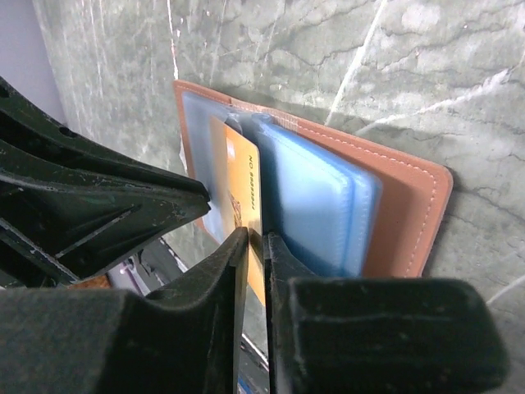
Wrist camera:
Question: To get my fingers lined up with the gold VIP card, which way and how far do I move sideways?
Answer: Left: 1.1 cm.

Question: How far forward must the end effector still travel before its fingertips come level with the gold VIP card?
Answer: ~1.8 cm.

